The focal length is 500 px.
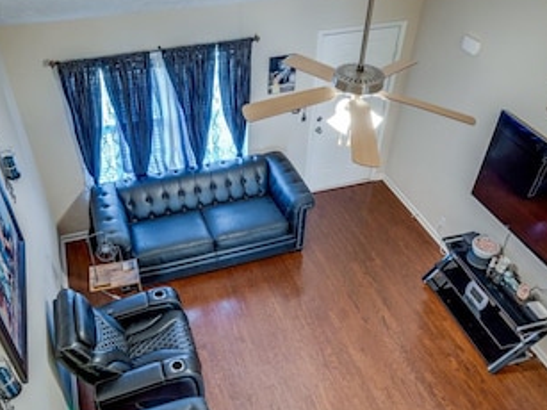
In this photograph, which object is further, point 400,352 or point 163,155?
point 163,155

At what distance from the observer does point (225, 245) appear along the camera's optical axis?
4.90m

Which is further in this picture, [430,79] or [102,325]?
[430,79]

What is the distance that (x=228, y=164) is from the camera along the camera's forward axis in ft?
17.7

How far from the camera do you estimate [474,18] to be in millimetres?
4627

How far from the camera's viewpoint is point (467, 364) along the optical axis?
4198mm

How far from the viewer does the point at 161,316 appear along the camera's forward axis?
4051 mm

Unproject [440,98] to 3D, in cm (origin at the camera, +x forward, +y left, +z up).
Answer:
(521, -168, 105)

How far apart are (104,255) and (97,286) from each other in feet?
1.29

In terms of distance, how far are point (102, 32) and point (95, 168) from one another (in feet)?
4.22

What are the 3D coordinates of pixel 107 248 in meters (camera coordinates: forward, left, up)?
(4.41, 1.51, -0.41)

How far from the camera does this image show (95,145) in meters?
4.80

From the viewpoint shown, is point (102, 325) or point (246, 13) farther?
point (246, 13)

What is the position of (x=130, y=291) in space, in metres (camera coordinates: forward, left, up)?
(4.71, 1.40, -0.85)

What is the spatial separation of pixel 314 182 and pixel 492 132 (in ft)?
7.29

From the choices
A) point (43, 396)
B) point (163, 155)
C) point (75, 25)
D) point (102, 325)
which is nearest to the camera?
point (43, 396)

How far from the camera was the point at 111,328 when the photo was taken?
3741mm

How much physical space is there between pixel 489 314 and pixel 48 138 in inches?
171

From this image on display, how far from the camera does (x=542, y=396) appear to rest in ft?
13.1

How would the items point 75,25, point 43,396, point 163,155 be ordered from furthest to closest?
point 163,155
point 75,25
point 43,396

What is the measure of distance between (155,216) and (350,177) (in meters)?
2.50

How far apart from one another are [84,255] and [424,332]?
3.53 metres

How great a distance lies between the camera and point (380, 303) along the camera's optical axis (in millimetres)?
4720
